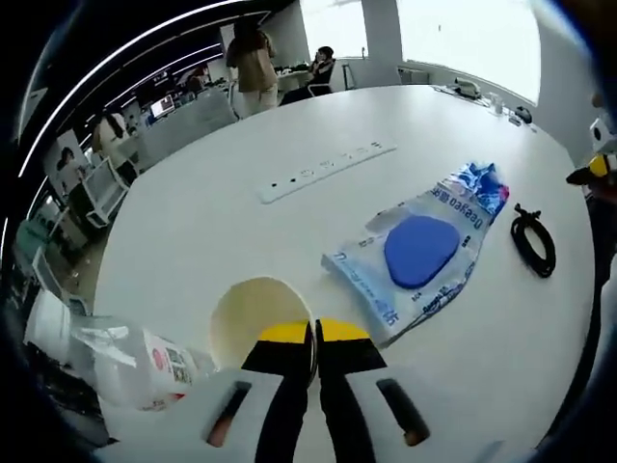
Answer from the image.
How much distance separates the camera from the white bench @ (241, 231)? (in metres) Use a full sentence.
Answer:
Seen from the camera, the white bench @ (241, 231) lies at a depth of 0.276 metres.
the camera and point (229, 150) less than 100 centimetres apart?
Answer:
Yes.
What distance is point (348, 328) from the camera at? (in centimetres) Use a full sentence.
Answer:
The camera is separated from point (348, 328) by 9.4 centimetres.
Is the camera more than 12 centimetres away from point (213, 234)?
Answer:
Yes.
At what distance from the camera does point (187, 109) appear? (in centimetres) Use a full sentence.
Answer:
Relative to the camera, point (187, 109) sits at a depth of 65.7 centimetres.
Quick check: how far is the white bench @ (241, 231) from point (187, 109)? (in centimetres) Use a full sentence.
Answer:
Going straight from the white bench @ (241, 231) to point (187, 109) covers 80.1 centimetres.
